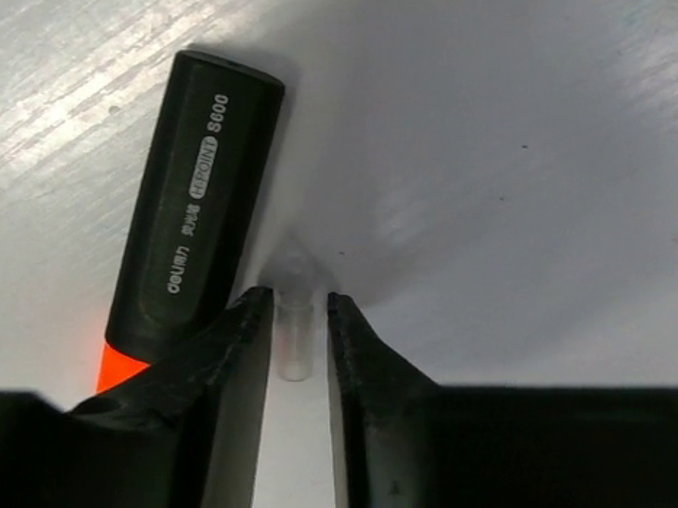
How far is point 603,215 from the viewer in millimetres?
145

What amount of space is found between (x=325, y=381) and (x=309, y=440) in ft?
0.077

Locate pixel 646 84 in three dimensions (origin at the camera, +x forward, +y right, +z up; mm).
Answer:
(131, 70, 39)

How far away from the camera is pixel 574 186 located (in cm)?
14.1

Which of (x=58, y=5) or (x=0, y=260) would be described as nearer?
(x=58, y=5)

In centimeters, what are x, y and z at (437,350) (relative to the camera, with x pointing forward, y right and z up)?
(16.2, 2.8, -2.7)

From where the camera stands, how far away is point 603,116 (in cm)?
13.4

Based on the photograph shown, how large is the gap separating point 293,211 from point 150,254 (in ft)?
0.117

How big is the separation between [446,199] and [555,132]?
1.16 inches

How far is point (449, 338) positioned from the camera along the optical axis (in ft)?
0.527

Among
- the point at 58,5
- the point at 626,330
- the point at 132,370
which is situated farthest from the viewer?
the point at 626,330

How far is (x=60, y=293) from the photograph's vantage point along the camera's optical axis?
0.147 m

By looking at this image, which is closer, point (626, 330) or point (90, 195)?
point (90, 195)

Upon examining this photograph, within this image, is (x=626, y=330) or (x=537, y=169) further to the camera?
(x=626, y=330)

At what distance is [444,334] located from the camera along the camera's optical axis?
0.160 meters

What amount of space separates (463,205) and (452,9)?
4.6cm

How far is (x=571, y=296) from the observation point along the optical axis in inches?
6.16

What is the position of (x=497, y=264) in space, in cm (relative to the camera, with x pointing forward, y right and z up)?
(15.0, 4.1, -0.3)

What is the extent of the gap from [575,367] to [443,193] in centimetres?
7.0

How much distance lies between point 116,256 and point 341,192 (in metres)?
0.059

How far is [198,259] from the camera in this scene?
12.8 centimetres

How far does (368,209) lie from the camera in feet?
0.462

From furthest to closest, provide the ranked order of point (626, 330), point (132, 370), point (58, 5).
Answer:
1. point (626, 330)
2. point (132, 370)
3. point (58, 5)
